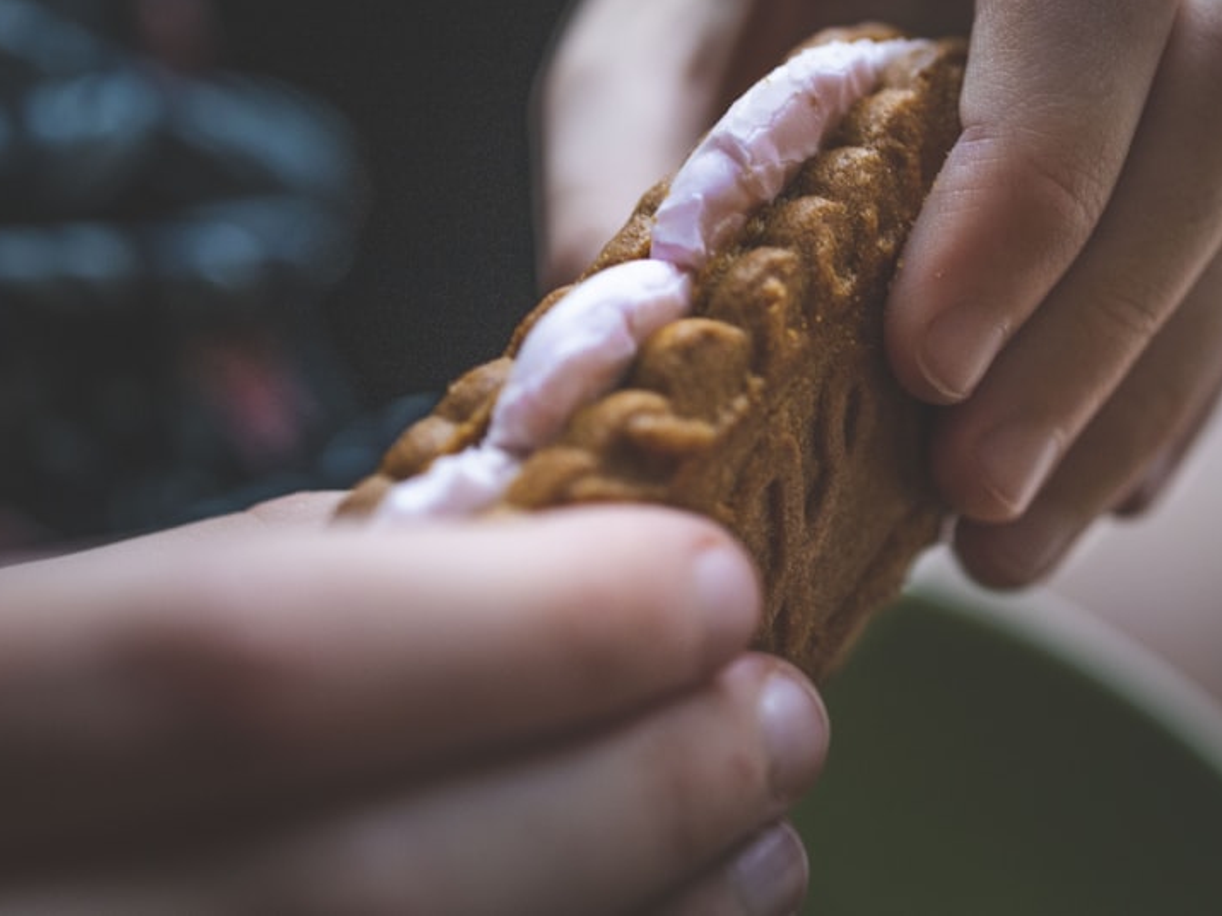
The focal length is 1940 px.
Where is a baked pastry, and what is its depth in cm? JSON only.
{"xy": [732, 347], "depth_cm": 15.9}
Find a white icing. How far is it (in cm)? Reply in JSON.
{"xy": [658, 281], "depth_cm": 16.2}
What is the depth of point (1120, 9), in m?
0.195
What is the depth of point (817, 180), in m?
0.175
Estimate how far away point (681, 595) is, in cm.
14.3
